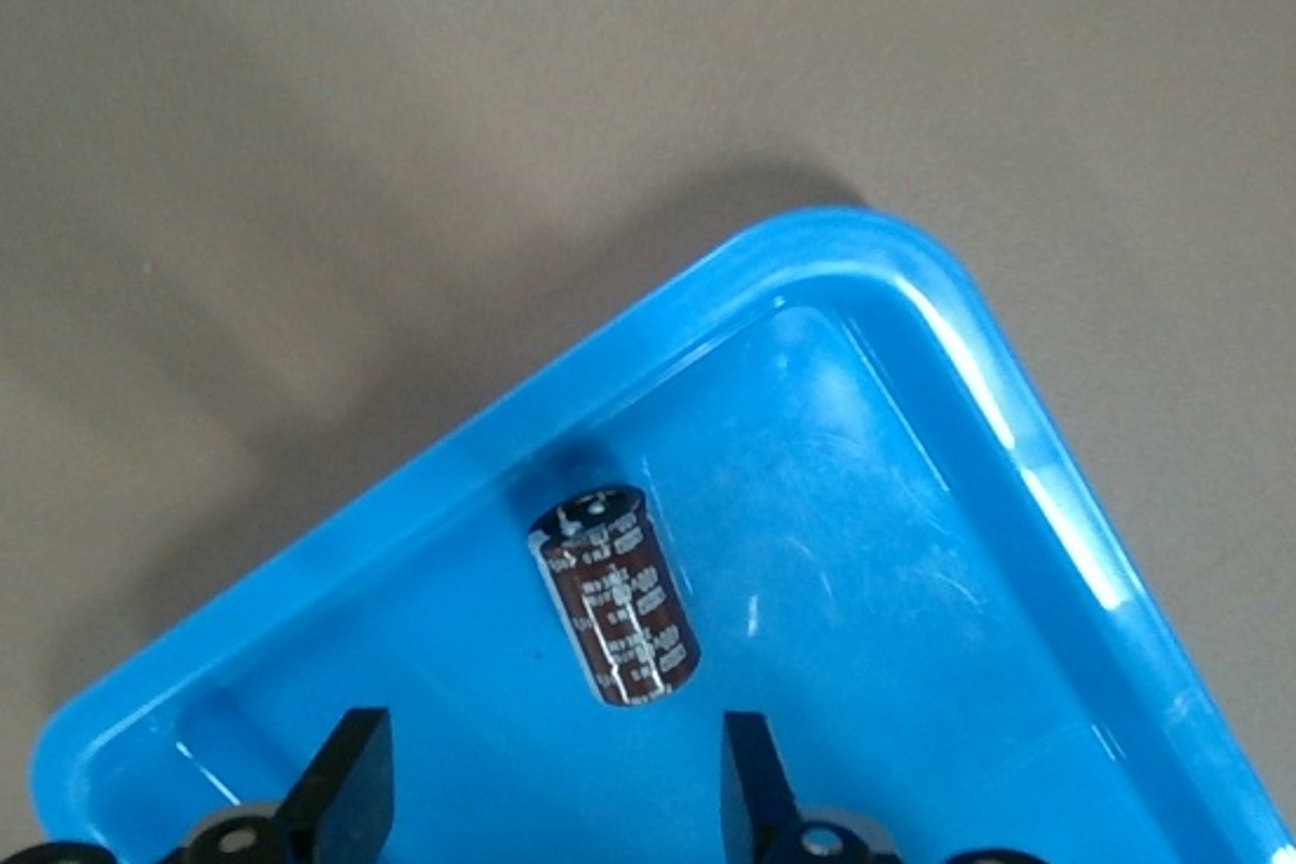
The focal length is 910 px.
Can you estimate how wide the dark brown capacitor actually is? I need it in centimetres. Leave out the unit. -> 3
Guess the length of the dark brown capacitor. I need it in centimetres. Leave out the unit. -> 5
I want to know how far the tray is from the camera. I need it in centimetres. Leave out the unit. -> 24
